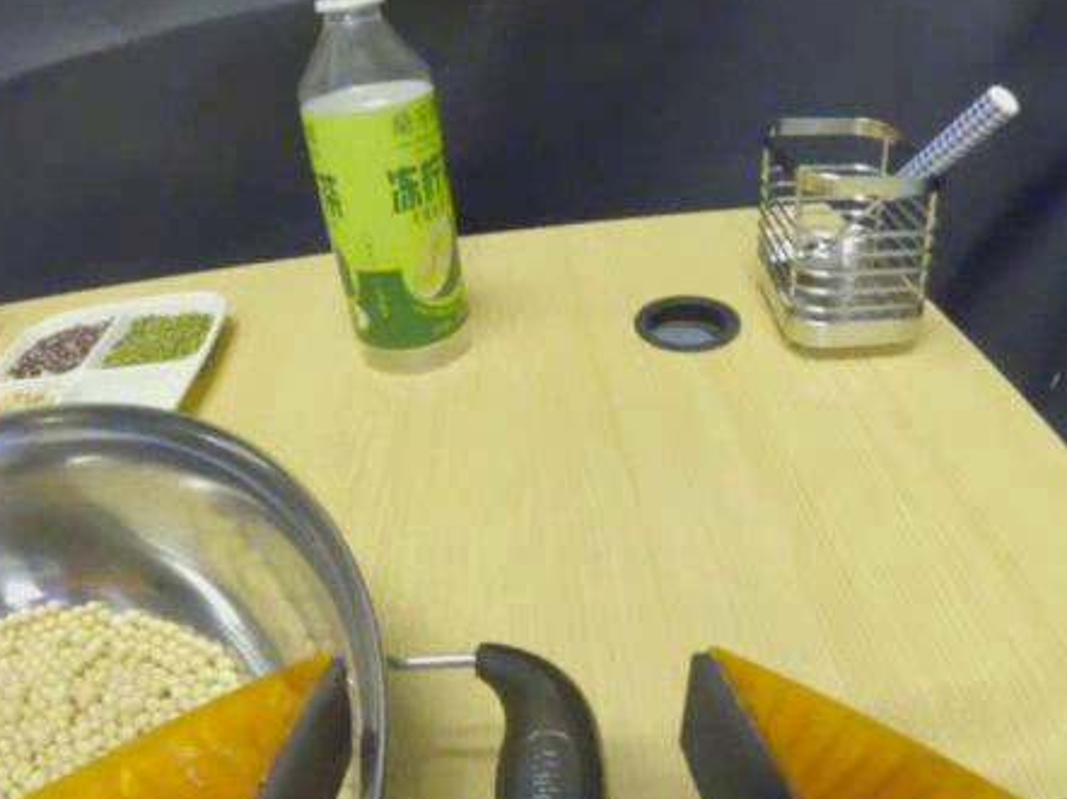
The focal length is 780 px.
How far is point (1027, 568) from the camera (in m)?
0.226
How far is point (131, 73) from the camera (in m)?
0.544
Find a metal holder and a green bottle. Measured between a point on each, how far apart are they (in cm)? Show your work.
Metal holder: pixel (846, 223), depth ≈ 32.4 cm
Green bottle: pixel (372, 114), depth ≈ 31.4 cm
Difference in the image plane ≈ 21.6 cm
Depth difference = 32.4 − 31.4 = 1.0 cm
Distance = √(difference in the image plane² + depth difference²) = √(21.6² + 1.0²) = 21.6 cm
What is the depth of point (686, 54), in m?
0.574
